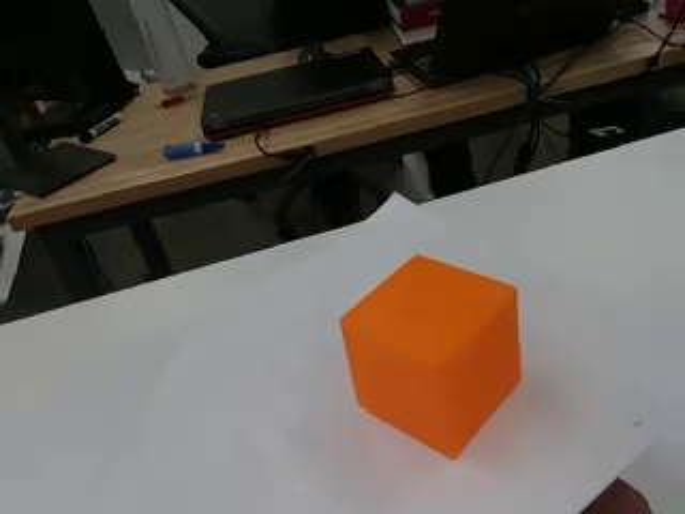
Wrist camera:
What's the z-distance of the spot at (658,467) from the camera? (in millimetres)
369 millimetres

Estimate the camera's range to the spot at (95,345). (in millimetres)
566 millimetres

Depth reading at the spot at (290,495)? (in millimetres)
252 millimetres

Distance of the wooden desk at (157,150) from camera < 620 millimetres? (yes/no)
no

